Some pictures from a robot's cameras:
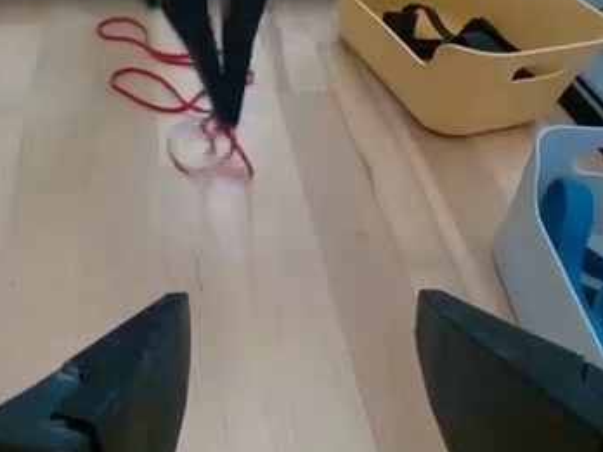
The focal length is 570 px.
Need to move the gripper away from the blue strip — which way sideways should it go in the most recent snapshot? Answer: Left.
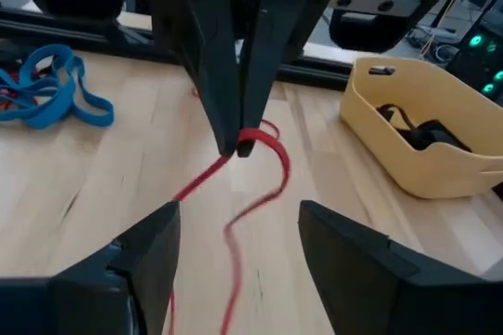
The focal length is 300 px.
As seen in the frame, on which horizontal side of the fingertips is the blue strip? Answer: Left.
